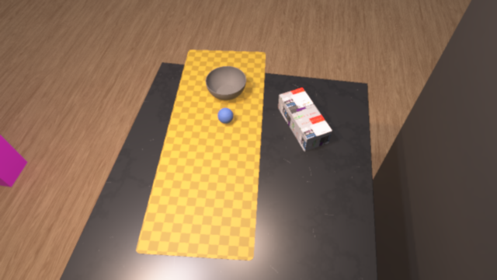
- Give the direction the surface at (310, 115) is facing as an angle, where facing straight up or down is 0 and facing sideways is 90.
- Approx. 0 degrees.
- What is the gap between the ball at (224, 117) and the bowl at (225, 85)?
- Approx. 3 cm.
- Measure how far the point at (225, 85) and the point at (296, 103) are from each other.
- Approx. 22 cm.
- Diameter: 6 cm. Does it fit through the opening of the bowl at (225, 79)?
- Yes.
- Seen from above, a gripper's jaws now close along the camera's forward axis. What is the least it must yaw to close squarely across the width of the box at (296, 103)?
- Approx. 68 degrees.
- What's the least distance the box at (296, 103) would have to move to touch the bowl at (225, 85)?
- Approx. 9 cm.
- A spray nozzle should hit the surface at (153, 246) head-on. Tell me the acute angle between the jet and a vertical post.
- Approx. 0 degrees.
